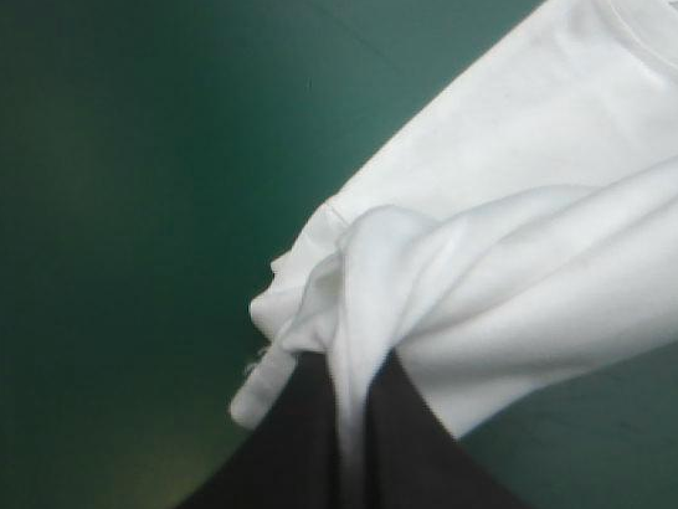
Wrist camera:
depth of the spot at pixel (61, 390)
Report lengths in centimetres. Roughly 29.2 cm from the viewpoint.
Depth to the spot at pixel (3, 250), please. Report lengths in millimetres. Looks like 306 mm.
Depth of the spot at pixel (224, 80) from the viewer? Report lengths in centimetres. Estimated at 30.4 cm.
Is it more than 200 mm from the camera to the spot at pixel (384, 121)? yes
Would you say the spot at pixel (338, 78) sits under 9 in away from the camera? no
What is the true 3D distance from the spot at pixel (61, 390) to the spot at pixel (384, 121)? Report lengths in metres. Somewhere around 0.196 m.
